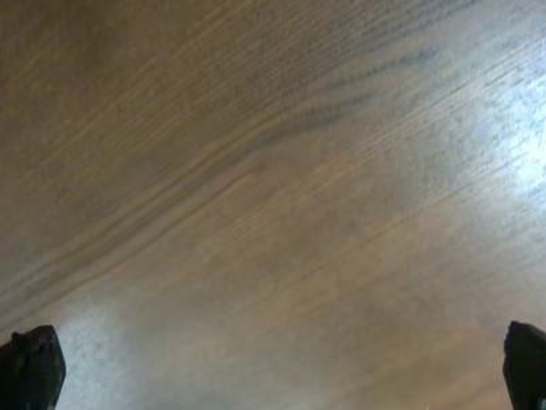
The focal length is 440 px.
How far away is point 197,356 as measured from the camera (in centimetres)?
29.5

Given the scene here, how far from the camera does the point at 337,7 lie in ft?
0.61

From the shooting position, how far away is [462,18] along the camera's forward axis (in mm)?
190

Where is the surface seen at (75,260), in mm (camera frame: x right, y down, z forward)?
(-113, 32, 251)

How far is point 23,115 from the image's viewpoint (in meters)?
0.21

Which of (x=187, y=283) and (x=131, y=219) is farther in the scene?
(x=187, y=283)

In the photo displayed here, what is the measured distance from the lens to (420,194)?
0.24m

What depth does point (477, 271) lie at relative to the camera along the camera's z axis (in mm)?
266

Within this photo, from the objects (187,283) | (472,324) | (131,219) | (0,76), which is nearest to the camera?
(0,76)

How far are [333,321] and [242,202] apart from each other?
0.344 ft

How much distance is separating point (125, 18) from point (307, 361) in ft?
0.78

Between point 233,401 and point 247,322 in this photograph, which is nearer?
point 247,322

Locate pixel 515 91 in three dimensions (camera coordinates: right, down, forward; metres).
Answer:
(0.117, -0.055, 0.208)

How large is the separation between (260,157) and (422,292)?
0.14 meters

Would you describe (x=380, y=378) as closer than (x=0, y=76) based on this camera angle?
No

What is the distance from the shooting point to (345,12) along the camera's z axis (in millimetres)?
188

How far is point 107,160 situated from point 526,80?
208mm

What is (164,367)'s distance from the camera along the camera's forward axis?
11.76 inches

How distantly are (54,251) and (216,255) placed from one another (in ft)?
0.30

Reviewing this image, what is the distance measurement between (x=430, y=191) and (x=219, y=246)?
0.12m

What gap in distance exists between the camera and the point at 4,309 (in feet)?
0.88

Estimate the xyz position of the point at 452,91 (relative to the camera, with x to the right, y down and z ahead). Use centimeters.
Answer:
(8.6, -5.4, 20.7)

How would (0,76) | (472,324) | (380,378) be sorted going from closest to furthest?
1. (0,76)
2. (472,324)
3. (380,378)
